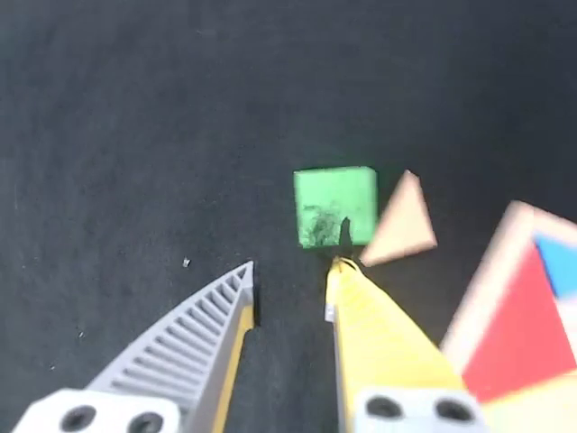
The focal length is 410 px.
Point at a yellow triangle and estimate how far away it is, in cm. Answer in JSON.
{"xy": [406, 234], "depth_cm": 18.8}
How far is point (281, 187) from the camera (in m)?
0.196
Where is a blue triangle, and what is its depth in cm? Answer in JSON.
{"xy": [560, 257], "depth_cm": 18.9}
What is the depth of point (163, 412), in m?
0.071
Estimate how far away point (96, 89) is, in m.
0.199
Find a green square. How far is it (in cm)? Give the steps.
Position in the image: (331, 196)
Edge pixels: (296, 209), (376, 204)
Span in pixels = sqrt((376 - 296)^2 + (209 - 204)^2) = 80 px
Actual span: about 3.6 cm
Distance from the camera = focal length * actual span / span in pixels = 410 * 3.6 / 80 = 18.4 cm
